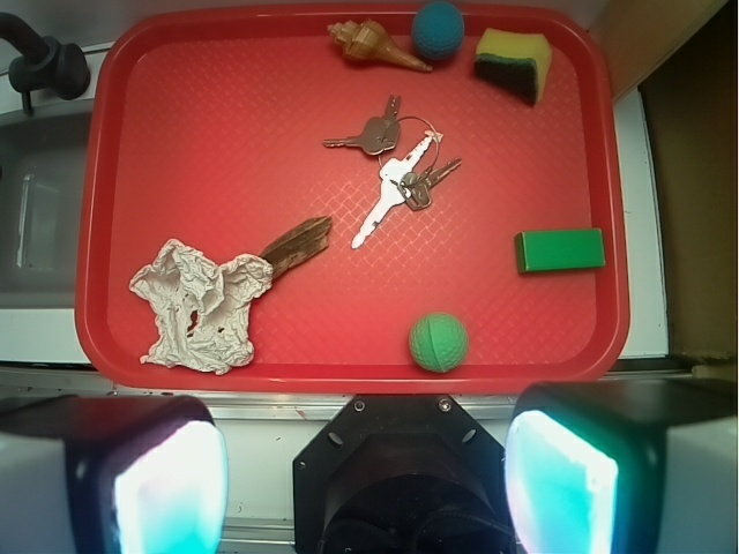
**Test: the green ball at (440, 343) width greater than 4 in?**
no

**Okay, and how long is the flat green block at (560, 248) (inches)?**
2.6

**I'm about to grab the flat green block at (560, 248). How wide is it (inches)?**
1.2

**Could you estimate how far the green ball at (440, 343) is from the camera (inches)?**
10.1

